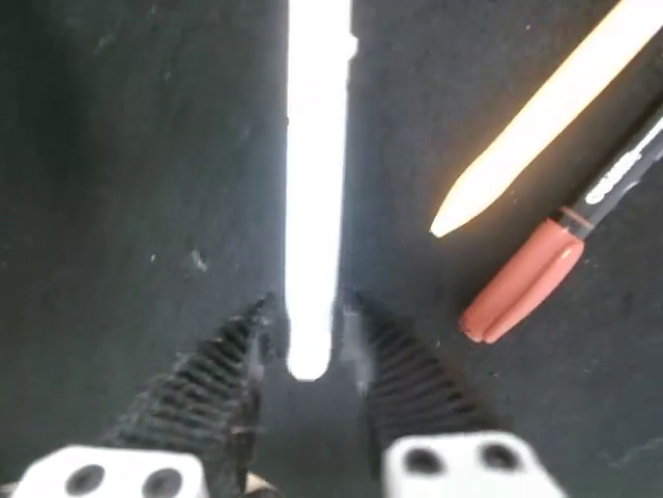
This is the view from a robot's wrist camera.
<question>What is the depth value of the red-capped marker at column 523, row 284 in mm? Answer in a sentence.</question>
<answer>Seen from the camera, the red-capped marker at column 523, row 284 lies at a depth of 135 mm.</answer>
<question>Can you tell how far point column 420, row 406 is from the camera in mm? Answer in a sentence.</question>
<answer>In camera coordinates, point column 420, row 406 has a depth of 90 mm.</answer>
<question>Of point column 580, row 323 and the orange pen at column 549, row 126, which sits deeper in the scene? Answer in a sentence.</question>
<answer>Of point column 580, row 323 and the orange pen at column 549, row 126, the one sitting further away is point column 580, row 323.</answer>
<question>Distance of the orange pen at column 549, row 126 relative to point column 196, row 189 in mm? Answer in a sentence.</question>
<answer>Point column 196, row 189 and the orange pen at column 549, row 126 sit about 96 mm from each other.</answer>
<question>Who's farther from the camera here, the white pen at column 314, row 197 or point column 188, row 410? Answer in a sentence.</question>
<answer>Given the white pen at column 314, row 197 and point column 188, row 410, the farther one from the lens is the white pen at column 314, row 197.</answer>
<question>Is it more than 270 mm from the camera to point column 196, row 189? True or false?</question>
<answer>False</answer>
<question>What's the depth to point column 113, row 172 in mm? Answer in a sentence.</question>
<answer>From the viewpoint of this photo, point column 113, row 172 is 130 mm away.</answer>
